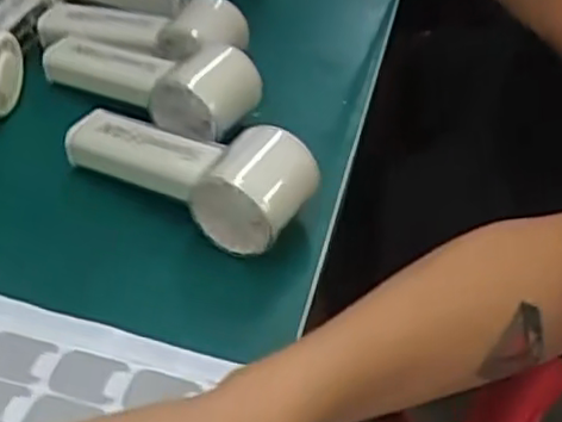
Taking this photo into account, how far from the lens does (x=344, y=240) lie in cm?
87.2

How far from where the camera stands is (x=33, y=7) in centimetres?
60.5

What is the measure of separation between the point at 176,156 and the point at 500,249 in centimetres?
19.3

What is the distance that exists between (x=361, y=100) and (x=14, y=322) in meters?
0.316

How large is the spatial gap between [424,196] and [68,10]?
1.578ft

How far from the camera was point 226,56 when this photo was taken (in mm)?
506

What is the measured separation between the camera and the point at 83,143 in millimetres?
486

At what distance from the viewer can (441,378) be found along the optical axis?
14.52 inches

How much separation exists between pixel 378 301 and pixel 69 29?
35.8 cm

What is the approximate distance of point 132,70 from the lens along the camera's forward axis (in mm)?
539

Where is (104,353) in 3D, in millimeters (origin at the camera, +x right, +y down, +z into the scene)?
(-86, 69, 394)

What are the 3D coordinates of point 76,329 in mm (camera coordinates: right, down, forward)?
(-103, 59, 405)

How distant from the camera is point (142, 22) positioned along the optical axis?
58.4cm

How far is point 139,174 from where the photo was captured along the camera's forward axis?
0.471 metres

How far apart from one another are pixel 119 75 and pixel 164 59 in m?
0.037

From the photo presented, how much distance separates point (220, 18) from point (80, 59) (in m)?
0.107

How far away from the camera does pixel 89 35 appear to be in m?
0.579

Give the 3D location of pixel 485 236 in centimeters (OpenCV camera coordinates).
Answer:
(11.0, 1.3, 41.4)
